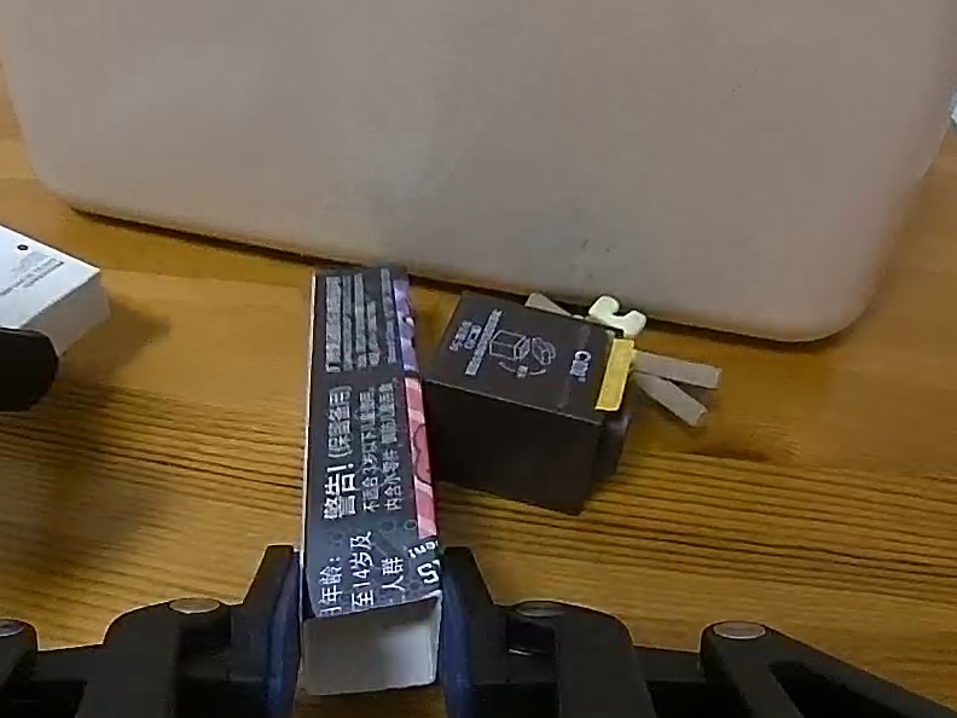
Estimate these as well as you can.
1. Hey, how wide's the black box at (515, 377)? Tell me briefly.
I'd put it at 45 mm.
2. Range to the beige bin at (515, 45)? Tell me briefly.
It's roughly 191 mm from the lens.
